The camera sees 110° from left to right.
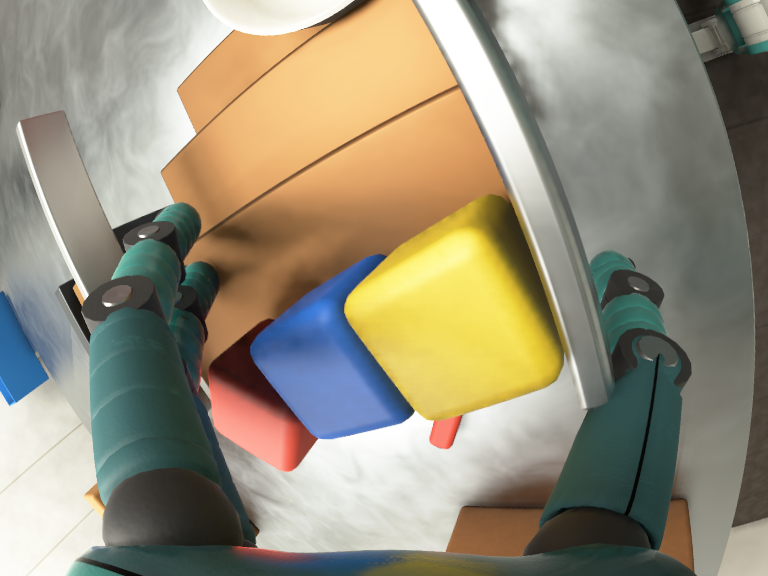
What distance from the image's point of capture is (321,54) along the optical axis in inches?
4.85

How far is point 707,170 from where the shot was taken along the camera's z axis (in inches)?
5.75

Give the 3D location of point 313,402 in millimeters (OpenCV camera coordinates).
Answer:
(-17, 27, 91)

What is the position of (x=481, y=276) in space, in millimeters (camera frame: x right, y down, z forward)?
(15, -2, 61)

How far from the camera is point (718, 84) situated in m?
0.645

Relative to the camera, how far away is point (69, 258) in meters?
0.133

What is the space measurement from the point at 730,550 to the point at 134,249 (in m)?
2.207

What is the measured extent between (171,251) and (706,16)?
1.166 metres

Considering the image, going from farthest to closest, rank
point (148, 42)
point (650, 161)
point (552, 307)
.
point (148, 42)
point (650, 161)
point (552, 307)

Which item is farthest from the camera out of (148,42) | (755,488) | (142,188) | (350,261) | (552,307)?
(755,488)

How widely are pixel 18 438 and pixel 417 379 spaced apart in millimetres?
1767

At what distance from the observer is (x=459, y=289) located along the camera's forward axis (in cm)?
6.4

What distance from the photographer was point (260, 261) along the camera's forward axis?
0.125m

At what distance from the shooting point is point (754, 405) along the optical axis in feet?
2.968

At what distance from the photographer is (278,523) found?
1.647 ft

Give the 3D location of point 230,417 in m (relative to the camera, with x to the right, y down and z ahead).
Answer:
(-0.047, 0.039, 0.111)

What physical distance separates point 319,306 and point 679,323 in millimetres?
208

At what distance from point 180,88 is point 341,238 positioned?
0.173 metres

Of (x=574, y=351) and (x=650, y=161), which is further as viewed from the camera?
(x=650, y=161)

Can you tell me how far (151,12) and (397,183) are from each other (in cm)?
29.6

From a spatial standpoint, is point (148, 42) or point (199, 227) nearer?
point (199, 227)

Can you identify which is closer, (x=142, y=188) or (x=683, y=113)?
(x=683, y=113)

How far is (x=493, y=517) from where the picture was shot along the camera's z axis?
0.952 feet
